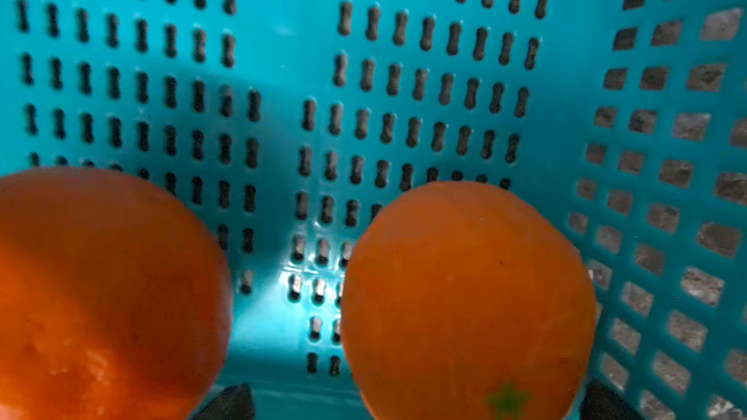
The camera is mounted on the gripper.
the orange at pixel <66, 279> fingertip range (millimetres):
86
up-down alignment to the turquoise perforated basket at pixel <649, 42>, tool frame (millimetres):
77 up
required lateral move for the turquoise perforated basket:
right
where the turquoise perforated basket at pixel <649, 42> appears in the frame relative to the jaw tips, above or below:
above
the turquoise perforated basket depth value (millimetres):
109
